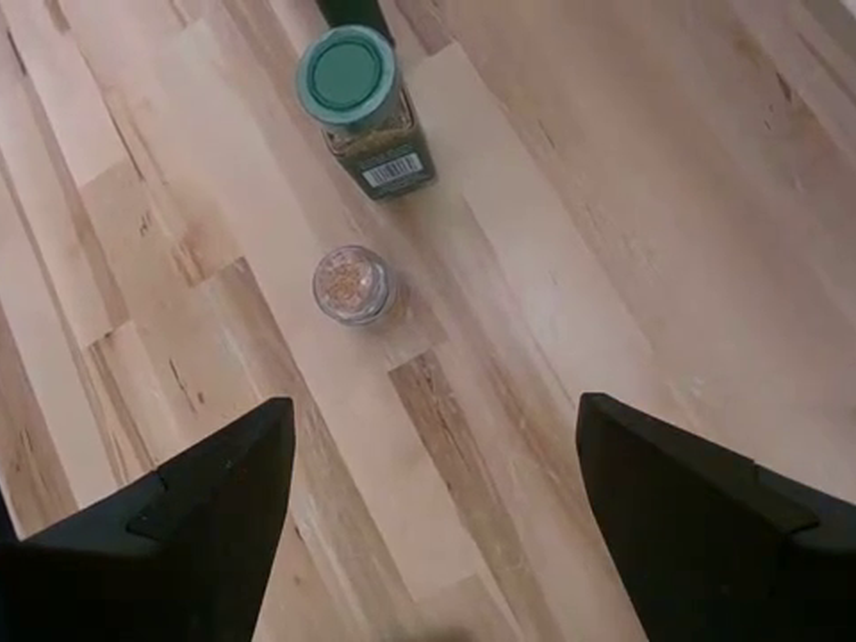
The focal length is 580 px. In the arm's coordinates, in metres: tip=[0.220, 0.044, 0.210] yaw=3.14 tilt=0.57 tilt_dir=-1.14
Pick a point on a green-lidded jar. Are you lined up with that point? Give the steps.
Green-lidded jar: pixel (348, 77)
Going straight down, the gripper lands at: (510, 413)
Gap right in the picture ≈ -0.056 m
Gap up in the picture ≈ 0.141 m
Picture right, in the arm's axes = (cos(yaw), sin(yaw)) = (cos(3.14), sin(3.14)) = (-1.000, 0.002)
Picture up, in the arm's axes = (-sin(yaw), cos(yaw)) = (-0.002, -1.000)
Move = gap right × picture right + gap up × picture up = -0.056 × (-1.000, 0.002) + 0.141 × (-0.002, -1.000) = (0.056, -0.141) m
Goal = tip + move = (0.220, 0.044) + (0.056, -0.141) = (0.276, -0.097) m
Length of the move = √(0.056² + (-0.141)²) = 0.152 m
Lined up (within 0.02 m)? 0.152 ≥ 0.02, so no
